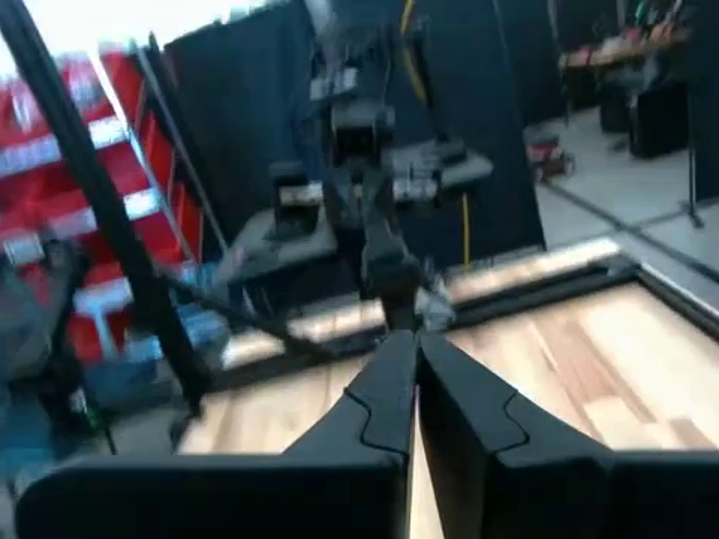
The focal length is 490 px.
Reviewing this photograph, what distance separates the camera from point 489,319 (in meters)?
0.792

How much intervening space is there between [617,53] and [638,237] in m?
1.637

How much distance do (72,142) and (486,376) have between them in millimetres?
683

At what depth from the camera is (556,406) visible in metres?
0.561

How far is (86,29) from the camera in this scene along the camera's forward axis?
1871 millimetres

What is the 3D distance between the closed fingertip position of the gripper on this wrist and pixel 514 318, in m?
0.708

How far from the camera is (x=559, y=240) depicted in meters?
2.745

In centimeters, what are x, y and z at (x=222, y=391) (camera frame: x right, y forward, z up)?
(-23.3, 83.0, -20.8)

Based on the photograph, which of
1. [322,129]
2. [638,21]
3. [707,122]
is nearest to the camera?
[322,129]

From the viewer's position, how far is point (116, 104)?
1.788 m

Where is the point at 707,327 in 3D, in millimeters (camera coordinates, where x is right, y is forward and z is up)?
(436, 589, -72)

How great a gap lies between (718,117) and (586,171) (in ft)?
4.173

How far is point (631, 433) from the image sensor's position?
1.608ft

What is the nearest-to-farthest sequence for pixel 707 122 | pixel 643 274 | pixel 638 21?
1. pixel 643 274
2. pixel 707 122
3. pixel 638 21

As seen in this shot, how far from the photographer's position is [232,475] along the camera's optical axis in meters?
0.034

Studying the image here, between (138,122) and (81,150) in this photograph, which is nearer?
(81,150)

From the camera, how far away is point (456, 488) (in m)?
0.074

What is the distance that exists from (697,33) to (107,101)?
107.00 inches

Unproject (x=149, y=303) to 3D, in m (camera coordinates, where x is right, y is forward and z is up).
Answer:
(-0.295, 0.686, -0.047)

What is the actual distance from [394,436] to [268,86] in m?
1.881

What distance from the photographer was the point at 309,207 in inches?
21.52

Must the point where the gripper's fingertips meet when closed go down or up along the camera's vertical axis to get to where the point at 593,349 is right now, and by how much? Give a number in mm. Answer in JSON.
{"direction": "down", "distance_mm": 88}

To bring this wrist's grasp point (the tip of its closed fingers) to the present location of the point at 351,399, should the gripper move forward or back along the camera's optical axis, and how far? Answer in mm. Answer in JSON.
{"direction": "back", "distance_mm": 38}

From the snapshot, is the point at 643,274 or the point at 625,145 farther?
the point at 625,145

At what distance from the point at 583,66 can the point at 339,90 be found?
383.6 centimetres

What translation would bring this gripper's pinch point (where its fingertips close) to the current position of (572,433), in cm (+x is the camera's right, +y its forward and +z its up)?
(1.4, -4.7, -0.2)

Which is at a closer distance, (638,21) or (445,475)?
(445,475)
